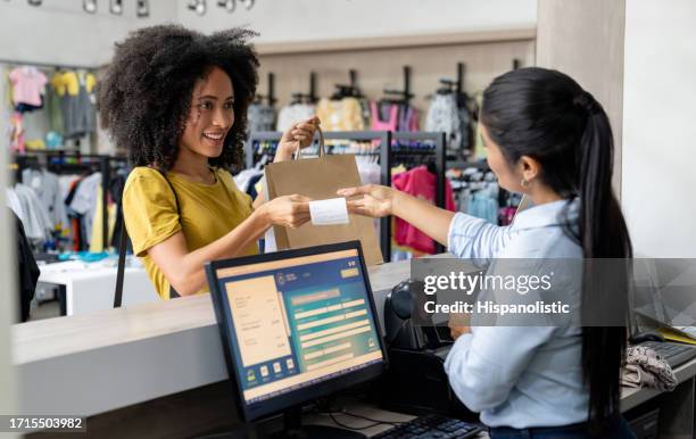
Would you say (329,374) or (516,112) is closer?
(516,112)

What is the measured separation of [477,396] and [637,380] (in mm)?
890

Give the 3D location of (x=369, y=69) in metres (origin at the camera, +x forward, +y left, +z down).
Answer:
(8.91, -0.23, -1.62)

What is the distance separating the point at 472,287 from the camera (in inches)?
85.0

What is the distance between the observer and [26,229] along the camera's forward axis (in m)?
7.80

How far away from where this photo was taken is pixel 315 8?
9.24 m

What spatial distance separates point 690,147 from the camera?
3357mm

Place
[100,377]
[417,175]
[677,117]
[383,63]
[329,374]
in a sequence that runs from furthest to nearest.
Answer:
[383,63] → [417,175] → [677,117] → [329,374] → [100,377]

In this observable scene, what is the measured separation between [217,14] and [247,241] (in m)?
8.67

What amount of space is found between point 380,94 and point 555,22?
576 centimetres

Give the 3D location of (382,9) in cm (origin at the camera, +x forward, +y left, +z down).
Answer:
(881, -37, -225)

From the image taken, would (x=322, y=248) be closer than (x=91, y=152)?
Yes

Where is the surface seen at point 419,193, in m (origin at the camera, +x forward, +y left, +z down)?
(5.01, -0.43, -0.16)

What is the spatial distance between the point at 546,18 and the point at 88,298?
3.31 meters

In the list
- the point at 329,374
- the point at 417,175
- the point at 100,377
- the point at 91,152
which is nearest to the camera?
the point at 100,377

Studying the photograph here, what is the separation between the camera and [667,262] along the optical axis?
3.31m

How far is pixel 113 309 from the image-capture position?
72.1 inches

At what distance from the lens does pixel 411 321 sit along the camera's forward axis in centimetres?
204

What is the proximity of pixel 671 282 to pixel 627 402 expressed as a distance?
127 centimetres

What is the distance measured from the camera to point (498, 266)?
149 centimetres

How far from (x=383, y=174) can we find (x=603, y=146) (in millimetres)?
3072

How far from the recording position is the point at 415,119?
8.51 meters

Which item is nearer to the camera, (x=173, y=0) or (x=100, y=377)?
(x=100, y=377)
